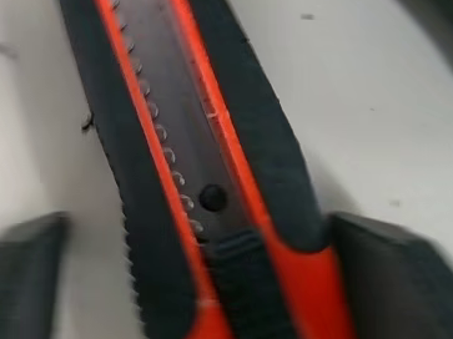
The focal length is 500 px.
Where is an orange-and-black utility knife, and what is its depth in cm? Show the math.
Location: (236, 272)
Opposite edges: (122, 205), (302, 158)
Size in the image = √((302 - 122)² + (205 - 158)²) = 186 px
Actual size ≈ 3.3 cm
Depth = focal length · actual size / size in the image = 500 · 3.3 / 186 = 8.9 cm
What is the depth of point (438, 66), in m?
0.109
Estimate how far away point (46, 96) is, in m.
0.104
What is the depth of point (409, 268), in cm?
7.4
